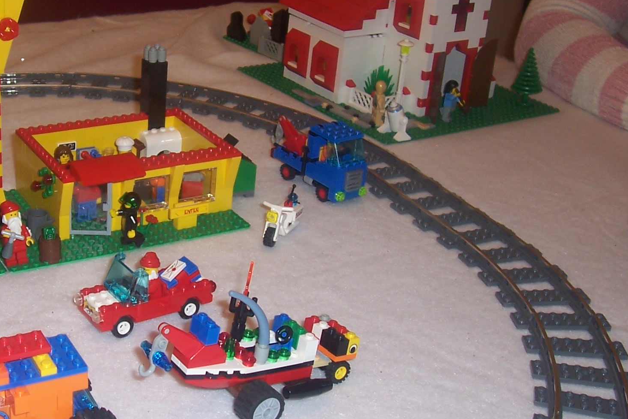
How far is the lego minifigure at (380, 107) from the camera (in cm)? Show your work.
Endpoints: (379, 79), (376, 128)
Physical size: about 4.8 cm
Size in pixels = sqrt((379 - 376)^2 + (128 - 79)^2) = 49 px
Focal length: about 970 px
Distance = focal length * physical size / size in pixels = 970 * 4.8 / 49 = 95.0 cm
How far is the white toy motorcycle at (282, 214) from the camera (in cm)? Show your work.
Endpoints: (295, 184), (264, 245)
Physical size: about 5.1 cm
Size in pixels = sqrt((295 - 264)^2 + (245 - 184)^2) = 68 px
Distance = focal length * physical size / size in pixels = 970 * 5.1 / 68 = 72.8 cm
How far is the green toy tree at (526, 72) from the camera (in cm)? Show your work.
Endpoints: (530, 48), (526, 104)
Physical size: about 6.0 cm
Size in pixels = sqrt((530 - 526)^2 + (104 - 48)^2) = 56 px
Distance = focal length * physical size / size in pixels = 970 * 6.0 / 56 = 103.9 cm
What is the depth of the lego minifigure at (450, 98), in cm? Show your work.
Endpoints: (454, 79), (447, 122)
Physical size: about 4.3 cm
Size in pixels = sqrt((454 - 447)^2 + (122 - 79)^2) = 44 px
Distance = focal length * physical size / size in pixels = 970 * 4.3 / 44 = 94.8 cm
